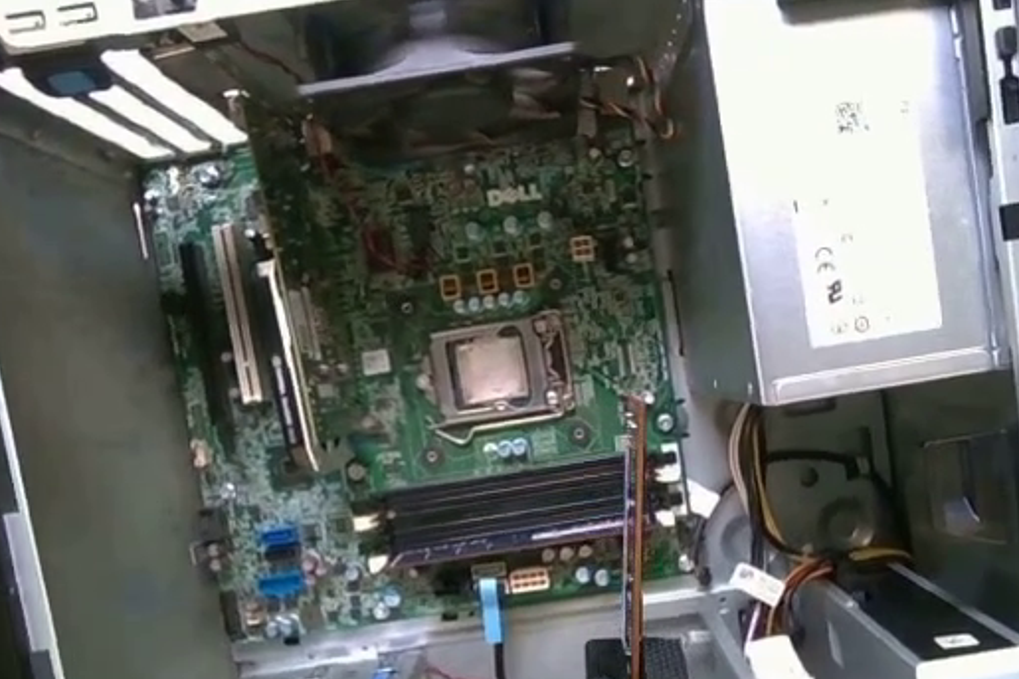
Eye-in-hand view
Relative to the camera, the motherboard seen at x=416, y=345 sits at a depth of 15.4 in.
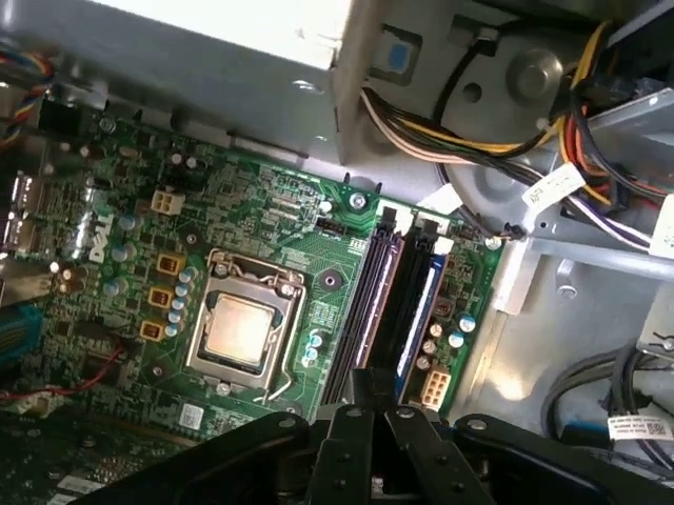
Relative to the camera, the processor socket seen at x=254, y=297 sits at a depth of 8.4 in.
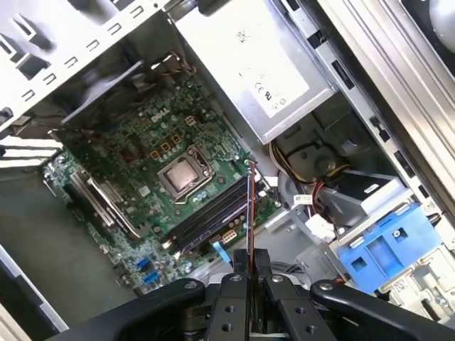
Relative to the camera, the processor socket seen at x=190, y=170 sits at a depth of 15.1 in.
